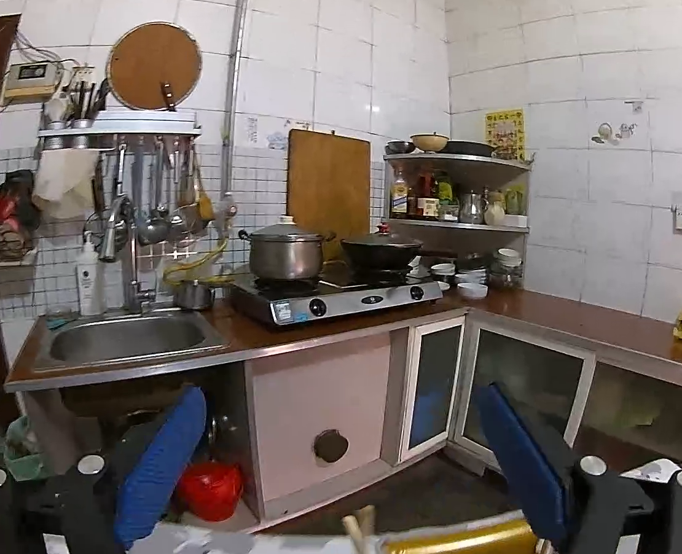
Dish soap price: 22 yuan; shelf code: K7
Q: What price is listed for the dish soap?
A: 22 yuan
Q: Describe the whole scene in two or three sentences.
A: A brown counter runs around the corner of a kitchen with white tiled walls, with a metal sink on the left and a stove holding two covered pans. Utensils hang above the sink, and corner shelves hold bottles, bowls and jars. Below the counter are glass-fronted cabinets and a red container, with blue gripper fingers in the foreground.
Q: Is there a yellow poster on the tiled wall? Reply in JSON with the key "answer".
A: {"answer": "yes"}
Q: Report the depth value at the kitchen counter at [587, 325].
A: The depth is 1151 millimeters.
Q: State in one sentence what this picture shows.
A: It shows a tiled kitchen corner with cookware, a counter and storage shelves, seen past the dark blue fingers of a gripper.
